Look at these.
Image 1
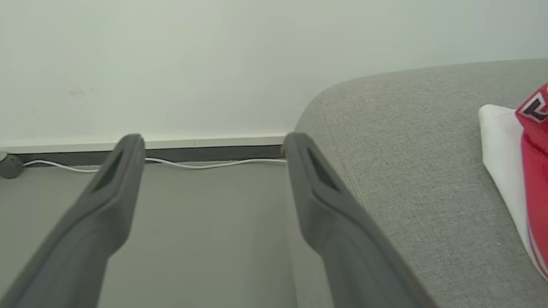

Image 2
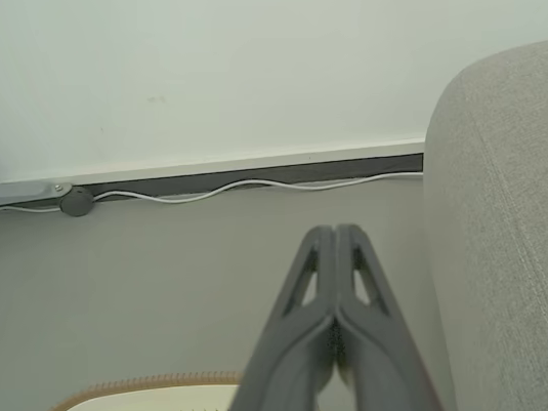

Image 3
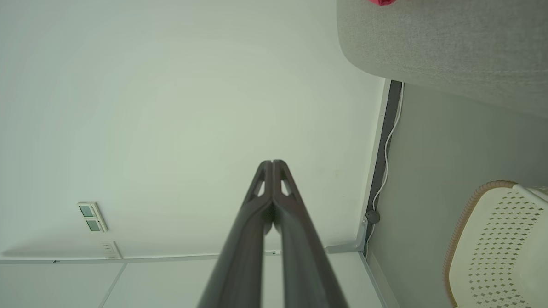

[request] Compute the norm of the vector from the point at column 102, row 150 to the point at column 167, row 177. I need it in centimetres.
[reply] 24.0 cm
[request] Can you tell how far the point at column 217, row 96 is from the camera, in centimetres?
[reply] 75.7 cm
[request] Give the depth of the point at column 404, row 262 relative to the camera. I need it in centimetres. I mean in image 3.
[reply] 78.8 cm
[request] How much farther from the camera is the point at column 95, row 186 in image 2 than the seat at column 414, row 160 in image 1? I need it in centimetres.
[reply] 69.9 cm
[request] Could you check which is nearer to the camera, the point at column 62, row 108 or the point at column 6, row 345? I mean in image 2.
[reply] The point at column 6, row 345
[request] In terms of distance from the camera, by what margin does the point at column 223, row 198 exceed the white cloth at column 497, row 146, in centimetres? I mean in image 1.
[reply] 45.9 cm
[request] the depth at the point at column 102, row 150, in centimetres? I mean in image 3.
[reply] 75.9 cm
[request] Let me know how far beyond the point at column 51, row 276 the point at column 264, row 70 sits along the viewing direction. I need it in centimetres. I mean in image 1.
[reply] 63.9 cm
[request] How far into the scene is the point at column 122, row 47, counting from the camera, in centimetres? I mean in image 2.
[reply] 83.0 cm
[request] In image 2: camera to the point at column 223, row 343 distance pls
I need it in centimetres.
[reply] 69.7 cm
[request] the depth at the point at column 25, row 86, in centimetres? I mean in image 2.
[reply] 89.8 cm
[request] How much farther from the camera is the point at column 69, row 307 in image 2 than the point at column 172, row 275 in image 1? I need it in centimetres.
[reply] 21.9 cm
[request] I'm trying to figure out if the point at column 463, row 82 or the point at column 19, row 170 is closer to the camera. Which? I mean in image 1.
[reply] The point at column 463, row 82
